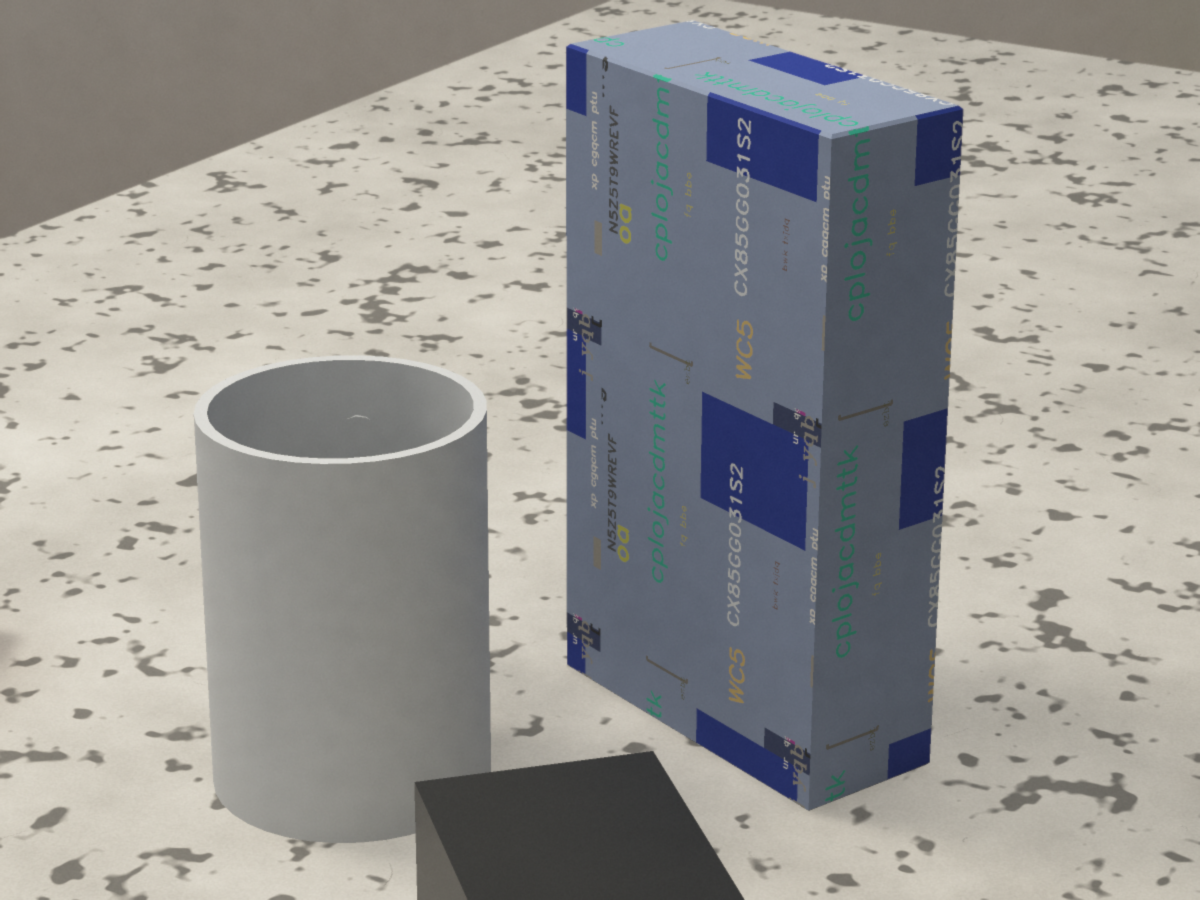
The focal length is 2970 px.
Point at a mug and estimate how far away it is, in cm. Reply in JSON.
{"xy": [343, 590], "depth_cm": 66.6}
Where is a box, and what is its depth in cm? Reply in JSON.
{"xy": [758, 399], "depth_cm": 68.2}
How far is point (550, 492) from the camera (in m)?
0.881
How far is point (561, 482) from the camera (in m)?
0.887
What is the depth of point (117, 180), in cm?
364.2
